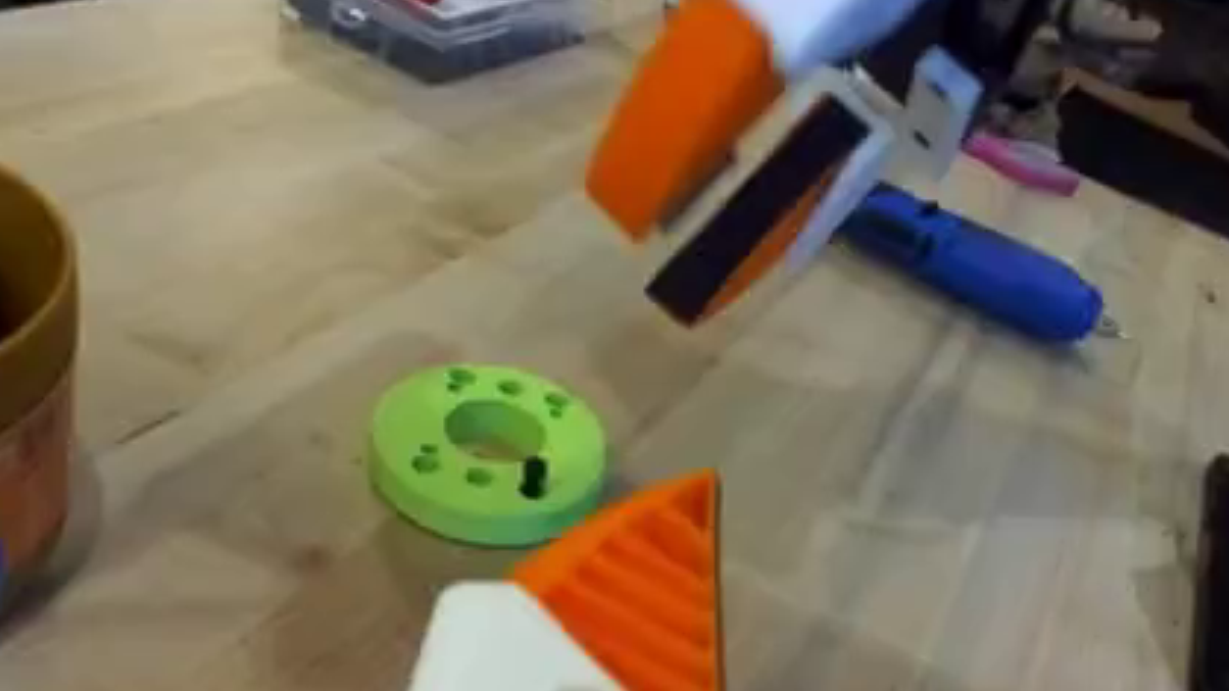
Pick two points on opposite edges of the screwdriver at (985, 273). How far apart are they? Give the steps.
Actual size ≈ 4.2 cm
Endpoints: (972, 303), (1003, 237)
Size in the image = sqrt((1003 - 972)^2 + (303 - 237)^2) = 73 px
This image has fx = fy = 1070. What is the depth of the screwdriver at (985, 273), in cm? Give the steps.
Depth = focal length * actual size / size in the image = 1070 * 4.2 / 73 = 61.6 cm
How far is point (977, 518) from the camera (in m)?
0.479
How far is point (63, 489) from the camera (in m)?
0.306
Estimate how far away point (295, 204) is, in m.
0.522
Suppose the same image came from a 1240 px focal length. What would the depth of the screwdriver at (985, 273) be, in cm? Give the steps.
Depth = focal length * actual size / size in the image = 1240 * 4.2 / 73 = 71.3 cm
